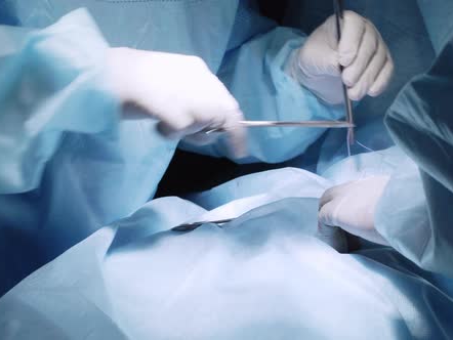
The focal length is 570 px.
**Question:** If I drew a straight line from the surgical scissors at <289, 124> to the latex glove at <175, 95>, how long would it be?
**Answer:** 126 millimeters.

**Question:** Work out how far the latex glove at <175, 95> is from the camera's viewpoint.
**Answer:** 488 millimeters.

